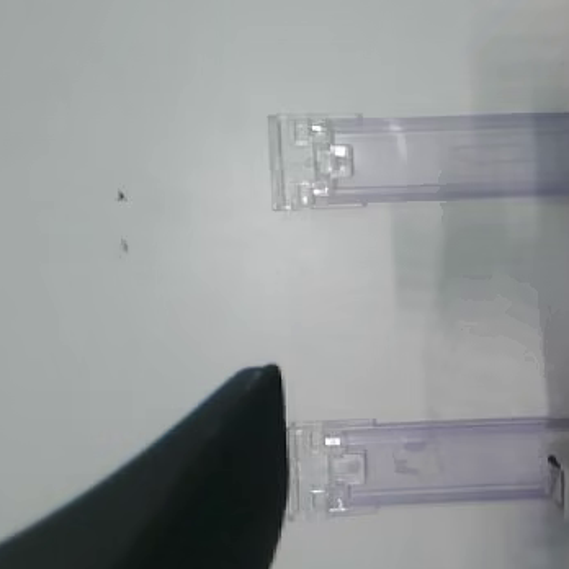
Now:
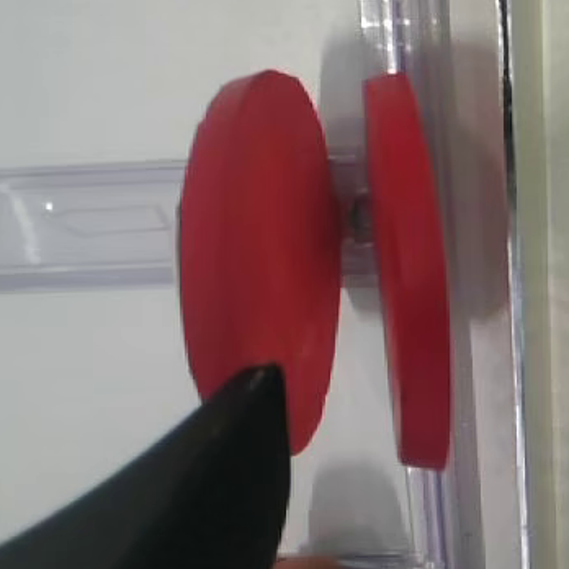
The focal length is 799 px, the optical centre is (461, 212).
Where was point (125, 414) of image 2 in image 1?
[476, 296]
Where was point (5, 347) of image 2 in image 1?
[398, 244]
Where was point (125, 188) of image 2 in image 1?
[502, 128]
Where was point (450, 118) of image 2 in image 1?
out of view
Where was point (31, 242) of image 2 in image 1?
[431, 166]
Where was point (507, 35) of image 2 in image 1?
out of view
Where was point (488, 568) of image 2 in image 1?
out of view
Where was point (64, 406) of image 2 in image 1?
[433, 289]
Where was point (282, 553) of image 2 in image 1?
out of view
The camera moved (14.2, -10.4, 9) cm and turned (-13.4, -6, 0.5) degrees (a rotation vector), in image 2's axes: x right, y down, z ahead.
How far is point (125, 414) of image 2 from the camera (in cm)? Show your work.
Match in image 1: (476, 296)
Lens distortion: small
Without the rotation = (476, 296) rotated by (13.4, 6, -0.5) degrees = (561, 107)
Parallax in x = 561 − 125 = 436 px
Pixels from centre = 561 − 461 = 100 px
Depth = (focal length × move right − pixels from centre × move ahead) ÷ parallax = (799 × 14.2 − 100 × 9) ÷ 436 = (11345.8 − 900) ÷ 436 = 10445.8 ÷ 436 = 24.0 cm
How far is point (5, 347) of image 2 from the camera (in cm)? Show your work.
Match in image 1: (398, 244)
Lens distortion: small
Without the rotation = (398, 244) rotated by (13.4, 6, -0.5) degrees = (481, 55)
Parallax in x = 481 − 5 = 476 px
Pixels from centre = 481 − 461 = 20 px
Depth = (focal length × move right − pixels from centre × move ahead) ÷ parallax = (799 × 14.2 − 20 × 9) ÷ 476 = (11345.8 − 180) ÷ 476 = 11165.8 ÷ 476 = 23.5 cm
